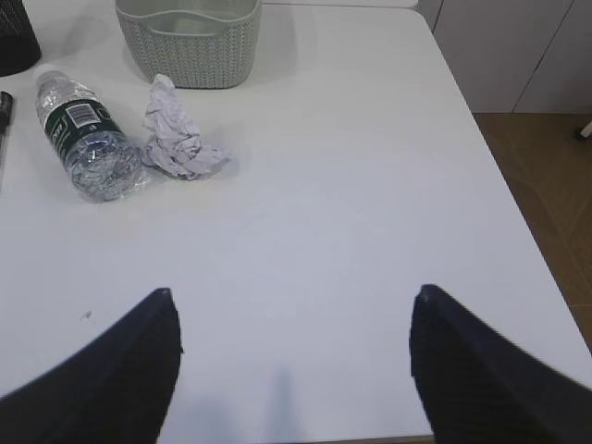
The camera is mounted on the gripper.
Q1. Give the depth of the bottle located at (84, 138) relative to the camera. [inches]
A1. The depth of the bottle located at (84, 138) is 15.2 inches.

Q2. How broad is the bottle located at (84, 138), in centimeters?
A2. The bottle located at (84, 138) is roughly 5.6 centimeters across.

